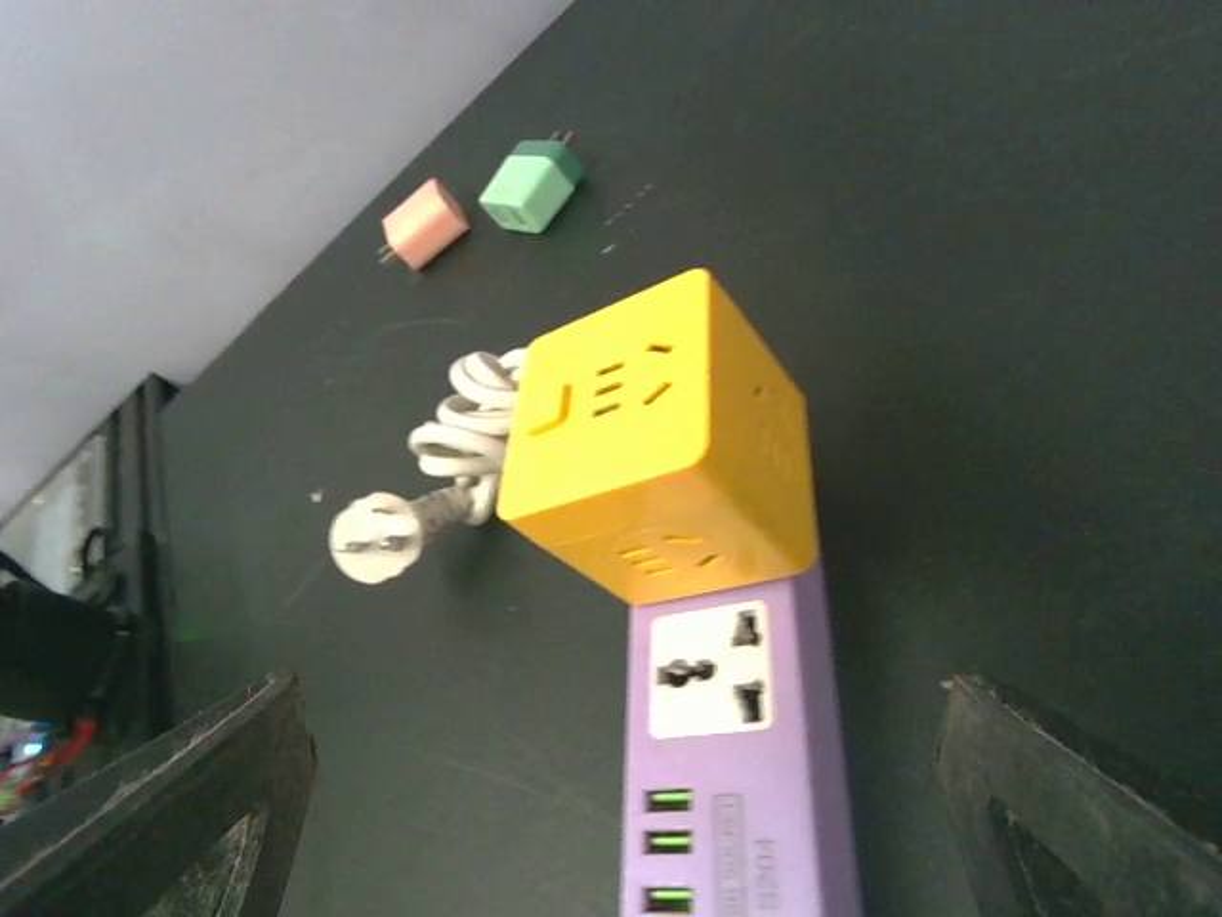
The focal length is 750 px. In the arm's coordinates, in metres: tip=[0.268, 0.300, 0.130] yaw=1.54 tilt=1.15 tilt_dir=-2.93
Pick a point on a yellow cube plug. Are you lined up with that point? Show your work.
Yellow cube plug: pixel (659, 457)
Spot straight below the gripper: (842, 843)
Offset right in the picture ~ -0.008 m
Offset up in the picture ~ 0.065 m
Picture right, in the arm's axes = (cos(yaw), sin(yaw)) = (cos(1.54), sin(1.54)) = (0.031, 1.000)
Picture up, in the arm's axes = (-sin(yaw), cos(yaw)) = (-1.000, 0.031)
Move = offset right * picture right + offset up * picture up = -0.008 * (0.031, 1.000) + 0.065 * (-1.000, 0.031) = (-0.065, -0.006) m
New position = tip + move = (0.268, 0.300) + (-0.065, -0.006) = (0.203, 0.294) m
Distance to move = sqrt((-0.065)**2 + (-0.006)**2) = 0.065 m
Lined up (within 0.02 m)? 0.065 >= 0.02, so no
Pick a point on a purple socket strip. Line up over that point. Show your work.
Purple socket strip: pixel (736, 801)
Spot straight below the gripper: (842, 843)
Offset right in the picture ~ -0.021 m
Offset up in the picture ~ 0.009 m
Picture right, in the arm's axes = (cos(yaw), sin(yaw)) = (cos(1.54), sin(1.54)) = (0.031, 1.000)
Picture up, in the arm's axes = (-sin(yaw), cos(yaw)) = (-1.000, 0.031)
Move = offset right * picture right + offset up * picture up = -0.021 * (0.031, 1.000) + 0.009 * (-1.000, 0.031) = (-0.010, -0.021) m
New position = tip + move = (0.268, 0.300) + (-0.010, -0.021) = (0.258, 0.279) m
Distance to move = sqrt((-0.010)**2 + (-0.021)**2) = 0.023 m
Lined up before the move (within 0.02 m)? 0.023 >= 0.02, so no
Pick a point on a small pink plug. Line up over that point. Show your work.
Small pink plug: pixel (422, 228)
Spot straight below the gripper: (842, 843)
Offset right in the picture ~ -0.189 m
Offset up in the picture ~ 0.345 m
Picture right, in the arm's axes = (cos(yaw), sin(yaw)) = (cos(1.54), sin(1.54)) = (0.031, 1.000)
Picture up, in the arm's axes = (-sin(yaw), cos(yaw)) = (-1.000, 0.031)
Move = offset right * picture right + offset up * picture up = -0.189 * (0.031, 1.000) + 0.345 * (-1.000, 0.031) = (-0.351, -0.178) m
New position = tip + move = (0.268, 0.300) + (-0.351, -0.178) = (-0.083, 0.122) m
Distance to move = sqrt((-0.351)**2 + (-0.178)**2) = 0.394 m
Lined up before the move (within 0.02 m)? 0.394 >= 0.02, so no
